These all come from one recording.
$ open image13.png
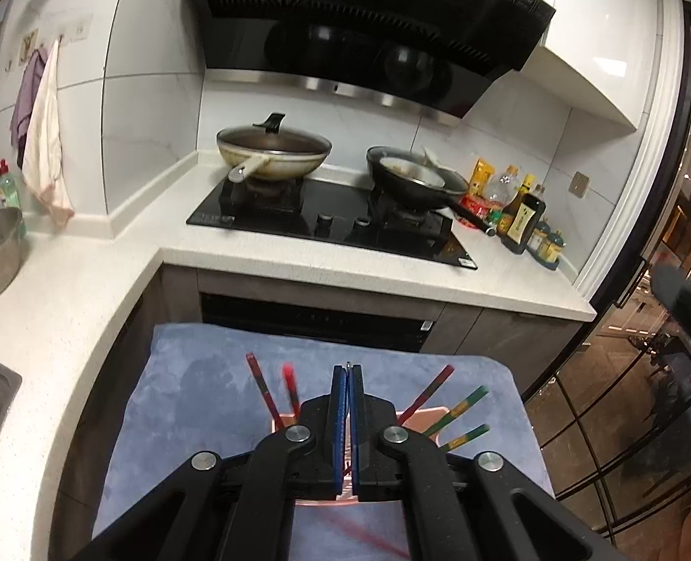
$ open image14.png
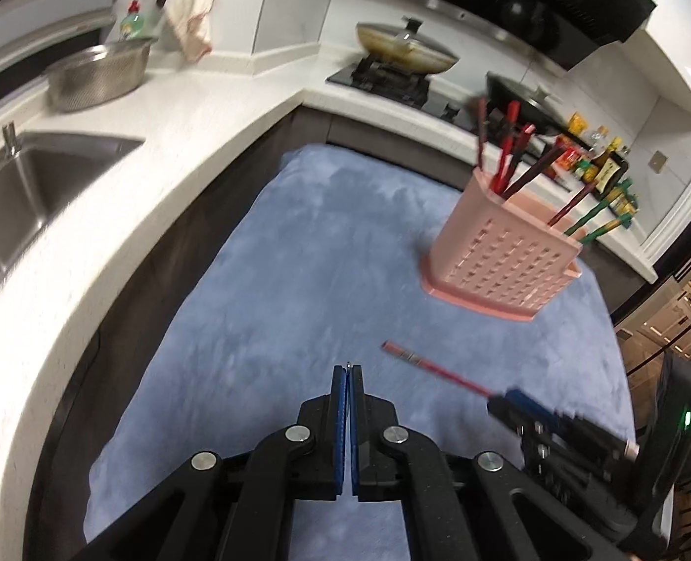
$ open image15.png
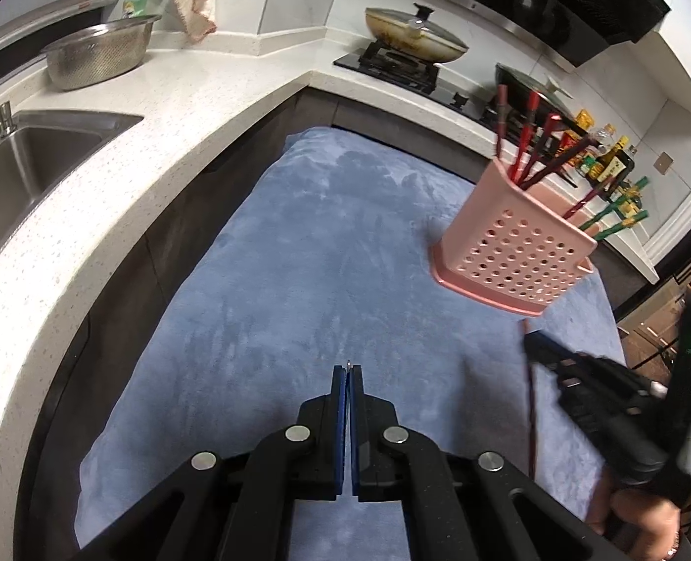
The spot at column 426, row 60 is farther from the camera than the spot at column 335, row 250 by fourteen inches.
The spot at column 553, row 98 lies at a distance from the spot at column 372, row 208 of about thirty-two inches.
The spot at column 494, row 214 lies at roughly ten inches from the camera.
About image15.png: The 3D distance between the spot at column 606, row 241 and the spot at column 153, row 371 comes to forty-two inches.
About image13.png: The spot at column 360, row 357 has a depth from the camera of twenty inches.
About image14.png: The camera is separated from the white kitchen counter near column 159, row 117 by fourteen inches.
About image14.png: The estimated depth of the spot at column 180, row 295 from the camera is fifteen inches.
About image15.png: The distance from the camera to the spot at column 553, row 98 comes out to twenty-five inches.
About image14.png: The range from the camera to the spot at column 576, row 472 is four inches.
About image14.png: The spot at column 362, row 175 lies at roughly nineteen inches from the camera.
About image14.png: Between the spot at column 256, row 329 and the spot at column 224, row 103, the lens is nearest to the spot at column 256, row 329.
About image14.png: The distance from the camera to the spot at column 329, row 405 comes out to four inches.
